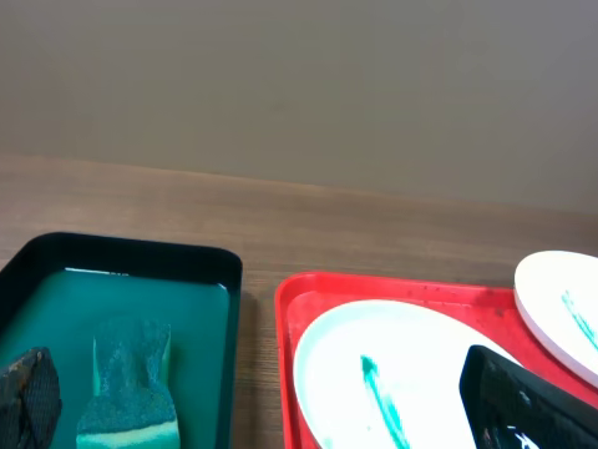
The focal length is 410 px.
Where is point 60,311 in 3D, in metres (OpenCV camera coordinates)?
(-0.193, 0.070, 0.309)

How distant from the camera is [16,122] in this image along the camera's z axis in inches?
20.59

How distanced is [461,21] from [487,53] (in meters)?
0.058

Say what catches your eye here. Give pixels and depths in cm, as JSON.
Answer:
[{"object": "white plate", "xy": [592, 326], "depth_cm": 40.1}]

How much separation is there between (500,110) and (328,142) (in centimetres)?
24.7

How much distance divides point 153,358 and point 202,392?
0.042m

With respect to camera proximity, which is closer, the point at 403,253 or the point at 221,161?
the point at 403,253

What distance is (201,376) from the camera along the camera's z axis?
11.12 inches

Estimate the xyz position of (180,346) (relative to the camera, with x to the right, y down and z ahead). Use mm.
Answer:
(-92, 93, 302)

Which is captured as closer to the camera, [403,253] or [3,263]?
[3,263]

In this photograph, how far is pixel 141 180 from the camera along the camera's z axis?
542 millimetres

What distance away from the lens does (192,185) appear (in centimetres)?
55.2

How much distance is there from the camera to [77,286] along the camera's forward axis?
336 millimetres

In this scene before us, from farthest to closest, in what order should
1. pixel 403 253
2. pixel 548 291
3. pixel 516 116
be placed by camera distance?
pixel 516 116 → pixel 403 253 → pixel 548 291

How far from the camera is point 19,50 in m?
0.479

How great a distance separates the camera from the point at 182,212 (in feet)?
1.587

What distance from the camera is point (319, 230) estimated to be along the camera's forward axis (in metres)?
0.502

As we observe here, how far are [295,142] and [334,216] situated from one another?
0.127 m
